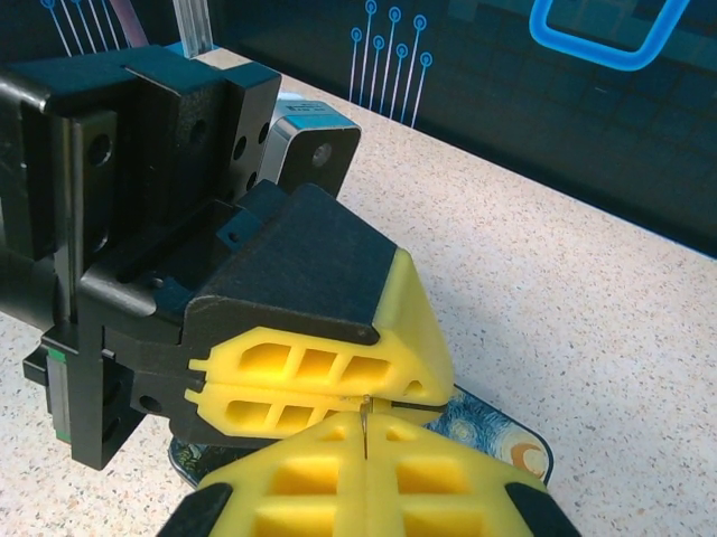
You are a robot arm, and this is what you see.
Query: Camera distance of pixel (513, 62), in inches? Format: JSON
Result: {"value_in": 20.0}
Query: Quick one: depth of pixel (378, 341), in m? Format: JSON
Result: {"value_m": 0.093}
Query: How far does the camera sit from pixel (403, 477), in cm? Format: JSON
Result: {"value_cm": 7.2}
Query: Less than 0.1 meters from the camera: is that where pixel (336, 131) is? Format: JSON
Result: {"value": false}
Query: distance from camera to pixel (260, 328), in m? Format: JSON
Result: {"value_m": 0.086}
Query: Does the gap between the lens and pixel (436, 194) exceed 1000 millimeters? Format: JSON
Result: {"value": false}
